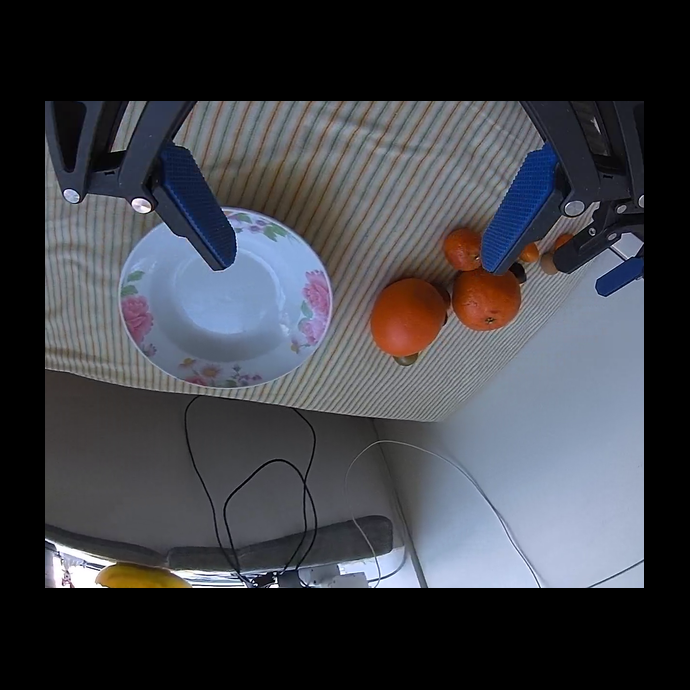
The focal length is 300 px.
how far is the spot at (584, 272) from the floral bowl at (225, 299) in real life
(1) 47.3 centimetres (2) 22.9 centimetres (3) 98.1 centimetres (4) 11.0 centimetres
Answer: (1)
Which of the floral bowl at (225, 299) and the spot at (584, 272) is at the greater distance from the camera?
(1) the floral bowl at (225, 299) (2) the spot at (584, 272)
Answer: (2)
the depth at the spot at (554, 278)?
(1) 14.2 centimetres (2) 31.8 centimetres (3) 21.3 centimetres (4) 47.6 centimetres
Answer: (2)
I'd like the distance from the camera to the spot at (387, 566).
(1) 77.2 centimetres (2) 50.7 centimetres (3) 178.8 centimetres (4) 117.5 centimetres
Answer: (2)
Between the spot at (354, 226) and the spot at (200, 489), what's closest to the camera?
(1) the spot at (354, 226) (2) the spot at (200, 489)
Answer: (1)
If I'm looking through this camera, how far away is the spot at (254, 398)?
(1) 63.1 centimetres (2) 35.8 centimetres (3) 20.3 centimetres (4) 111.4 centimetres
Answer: (2)
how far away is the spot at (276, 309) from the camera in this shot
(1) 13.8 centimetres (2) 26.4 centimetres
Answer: (2)
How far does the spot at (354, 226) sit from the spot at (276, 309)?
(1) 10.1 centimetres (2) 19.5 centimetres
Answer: (1)
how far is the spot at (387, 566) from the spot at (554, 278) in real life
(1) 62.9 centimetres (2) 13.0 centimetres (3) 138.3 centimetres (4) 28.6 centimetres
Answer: (1)
